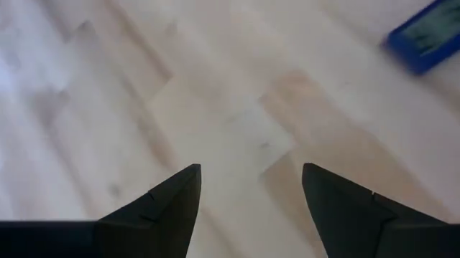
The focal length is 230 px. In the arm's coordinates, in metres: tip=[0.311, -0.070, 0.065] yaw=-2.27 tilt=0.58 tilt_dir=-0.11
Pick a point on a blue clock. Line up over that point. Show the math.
Blue clock: pixel (424, 41)
Where the gripper would land: (276, 167)
Error right in the image ≈ 0.090 m
Error up in the image ≈ 0.073 m
Image right, in the arm's axes = (cos(yaw), sin(yaw)) = (cos(-2.27), sin(-2.27)) = (-0.644, -0.765)
Image up, in the arm's axes = (-sin(yaw), cos(yaw)) = (0.765, -0.644)
Move = error right · image right + error up · image up = 0.090 · (-0.644, -0.765) + 0.073 · (0.765, -0.644) = (-0.002, -0.116) m
Target = tip + move = (0.311, -0.070) + (-0.002, -0.116) = (0.309, -0.186) m
Length of the move = √((-0.002)² + (-0.116)²) = 0.116 m
Lined up already (within 0.02 m)? 0.116 ≥ 0.02, so no
